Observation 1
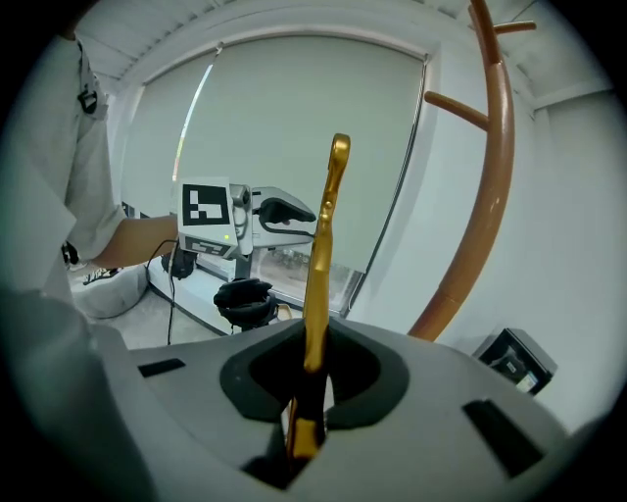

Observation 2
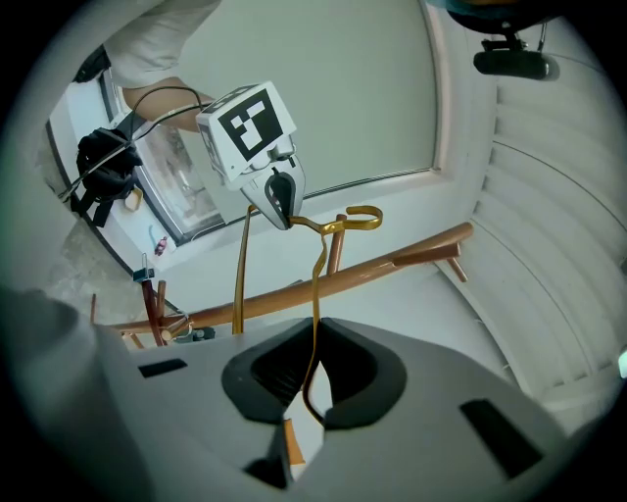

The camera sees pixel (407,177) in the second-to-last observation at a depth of 735 mm.
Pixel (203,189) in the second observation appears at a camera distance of 902 mm.
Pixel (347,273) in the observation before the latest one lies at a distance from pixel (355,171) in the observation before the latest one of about 807 mm.
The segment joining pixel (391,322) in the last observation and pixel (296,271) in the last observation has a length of 1031 mm.
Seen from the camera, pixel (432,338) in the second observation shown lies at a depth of 1008 mm.
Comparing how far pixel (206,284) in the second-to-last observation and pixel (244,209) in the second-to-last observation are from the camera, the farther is pixel (206,284) in the second-to-last observation.
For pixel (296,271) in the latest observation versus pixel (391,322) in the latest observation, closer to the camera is pixel (296,271) in the latest observation.
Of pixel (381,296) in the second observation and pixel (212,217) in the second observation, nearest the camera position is pixel (212,217) in the second observation.
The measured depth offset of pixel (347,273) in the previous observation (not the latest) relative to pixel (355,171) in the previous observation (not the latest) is 452 mm.
